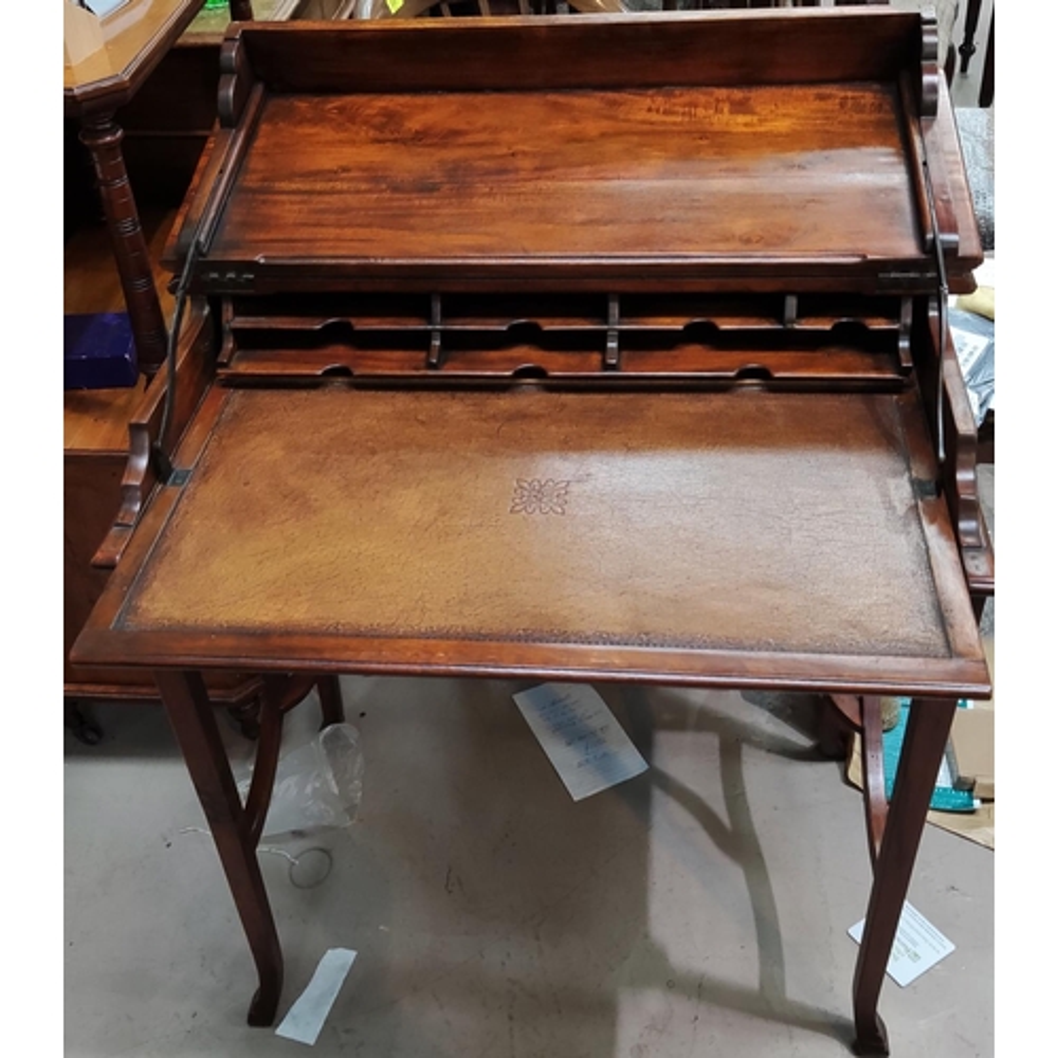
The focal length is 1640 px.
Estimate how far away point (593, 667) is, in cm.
145.9
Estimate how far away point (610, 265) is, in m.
1.66
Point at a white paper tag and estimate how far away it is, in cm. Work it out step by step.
Position in the image: (580, 737)
Endpoints: (532, 688), (623, 781)
Size in the image = √((623 - 532)² + (781 - 688)²) = 130 px
Actual size ≈ 18.5 cm
Depth = focal length · actual size / size in the image = 1640 · 18.5 / 130 = 233.4 cm
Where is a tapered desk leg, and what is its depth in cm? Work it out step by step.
Position in the image: (227, 830)
Endpoints: (180, 673), (274, 1016)
Size in the image = √((274 - 180)² + (1016 - 673)²) = 356 px
Actual size ≈ 38.8 cm
Depth = focal length · actual size / size in the image = 1640 · 38.8 / 356 = 178.7 cm
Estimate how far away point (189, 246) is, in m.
1.71
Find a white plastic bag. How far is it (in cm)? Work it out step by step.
Position in the image: (316, 786)
Endpoints: (267, 838), (358, 733)
Size in the image = √((358 - 267)² + (838 - 733)²) = 139 px
Actual size ≈ 19.4 cm
Depth = focal length · actual size / size in the image = 1640 · 19.4 / 139 = 228.9 cm
